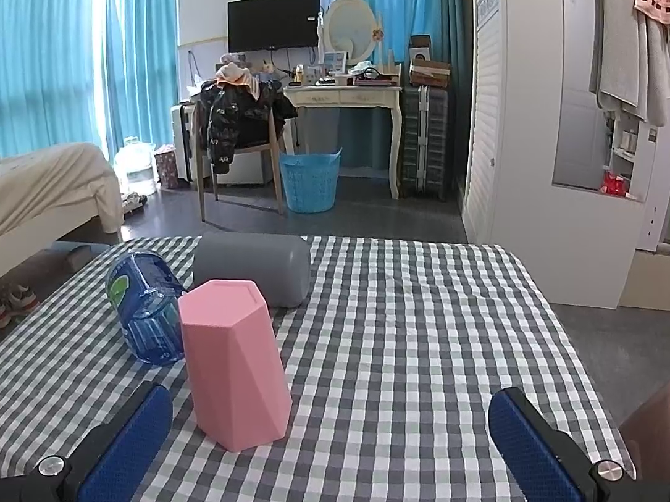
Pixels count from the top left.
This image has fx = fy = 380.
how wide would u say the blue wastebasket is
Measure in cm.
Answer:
30.0
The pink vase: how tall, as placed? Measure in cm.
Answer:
9.4
